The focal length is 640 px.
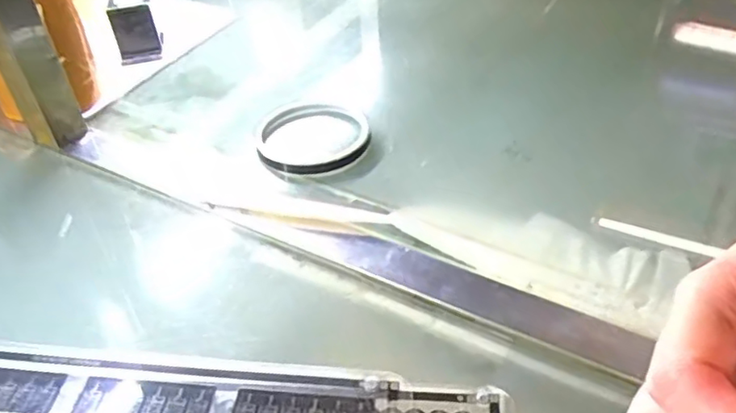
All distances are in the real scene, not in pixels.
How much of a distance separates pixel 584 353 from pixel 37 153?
41.9 centimetres

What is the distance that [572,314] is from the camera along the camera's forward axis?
343mm

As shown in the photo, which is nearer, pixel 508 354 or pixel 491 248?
pixel 508 354

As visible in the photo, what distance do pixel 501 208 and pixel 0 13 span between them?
35.2 cm

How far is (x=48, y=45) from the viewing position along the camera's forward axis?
46.0 centimetres

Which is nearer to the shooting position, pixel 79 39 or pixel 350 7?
pixel 79 39

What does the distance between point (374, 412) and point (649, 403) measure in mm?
136

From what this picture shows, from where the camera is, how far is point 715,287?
7.66 inches

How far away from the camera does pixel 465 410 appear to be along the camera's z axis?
301 millimetres

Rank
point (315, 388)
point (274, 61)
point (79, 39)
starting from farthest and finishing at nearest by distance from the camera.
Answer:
point (274, 61)
point (79, 39)
point (315, 388)

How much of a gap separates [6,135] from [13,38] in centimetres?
11.1

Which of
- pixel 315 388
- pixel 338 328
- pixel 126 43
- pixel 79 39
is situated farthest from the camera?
pixel 126 43

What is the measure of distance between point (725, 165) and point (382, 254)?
0.829ft

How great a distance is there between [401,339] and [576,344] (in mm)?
90

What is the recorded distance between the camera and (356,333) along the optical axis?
1.159 feet

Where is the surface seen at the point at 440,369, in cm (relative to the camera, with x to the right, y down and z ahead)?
(3.7, 8.5, 33.1)

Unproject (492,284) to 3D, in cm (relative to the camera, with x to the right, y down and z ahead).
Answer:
(7.1, 4.4, 36.2)

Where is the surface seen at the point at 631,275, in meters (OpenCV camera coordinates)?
(0.151, 0.040, 0.368)

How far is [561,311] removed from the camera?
0.345m

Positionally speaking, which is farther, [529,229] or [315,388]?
[529,229]

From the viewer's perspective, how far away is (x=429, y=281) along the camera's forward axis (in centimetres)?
36.5

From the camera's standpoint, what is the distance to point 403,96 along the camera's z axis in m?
0.527

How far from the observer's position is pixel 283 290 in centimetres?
37.9
